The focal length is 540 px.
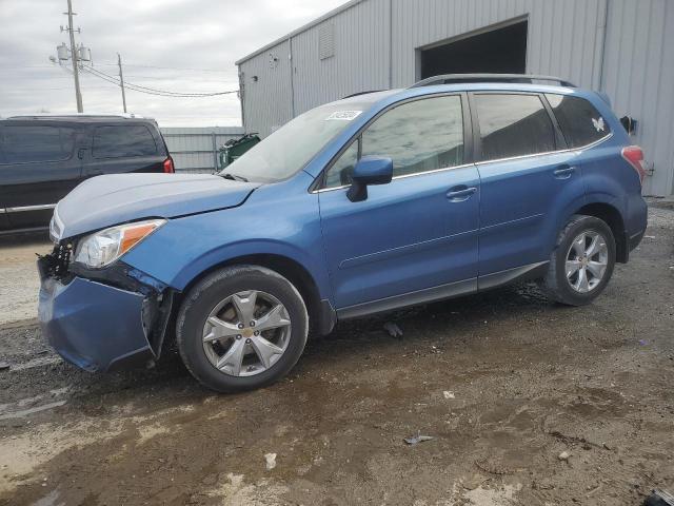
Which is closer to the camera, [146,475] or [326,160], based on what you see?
[146,475]

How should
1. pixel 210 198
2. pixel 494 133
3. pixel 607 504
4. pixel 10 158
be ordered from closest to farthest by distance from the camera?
pixel 607 504, pixel 210 198, pixel 494 133, pixel 10 158

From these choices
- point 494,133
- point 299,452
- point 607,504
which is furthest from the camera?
point 494,133

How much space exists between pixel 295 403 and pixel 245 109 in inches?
1037

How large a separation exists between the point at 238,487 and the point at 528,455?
132cm

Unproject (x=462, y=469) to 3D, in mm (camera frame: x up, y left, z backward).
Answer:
(-968, -563, -2428)

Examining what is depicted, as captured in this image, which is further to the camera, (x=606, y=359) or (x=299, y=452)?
(x=606, y=359)

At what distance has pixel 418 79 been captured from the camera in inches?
586

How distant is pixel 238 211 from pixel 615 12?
30.7ft

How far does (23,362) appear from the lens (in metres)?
3.81

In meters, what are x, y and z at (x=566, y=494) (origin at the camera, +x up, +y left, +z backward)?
(-0.99, -0.94, -2.23)

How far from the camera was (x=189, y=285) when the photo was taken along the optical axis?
3.01 meters

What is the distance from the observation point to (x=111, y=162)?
839 cm

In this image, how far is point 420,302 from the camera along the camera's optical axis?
12.2ft

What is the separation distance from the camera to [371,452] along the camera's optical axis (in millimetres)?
2572

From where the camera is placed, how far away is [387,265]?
3516 mm

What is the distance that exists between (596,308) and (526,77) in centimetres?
201

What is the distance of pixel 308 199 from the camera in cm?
327

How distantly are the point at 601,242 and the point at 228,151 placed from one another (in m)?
15.9

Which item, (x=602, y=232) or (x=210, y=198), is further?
(x=602, y=232)

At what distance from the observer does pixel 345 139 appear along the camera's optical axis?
11.3 feet

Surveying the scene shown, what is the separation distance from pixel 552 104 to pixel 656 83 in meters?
6.28

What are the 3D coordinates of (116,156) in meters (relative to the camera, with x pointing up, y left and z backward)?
(1.51, 3.45, -8.48)
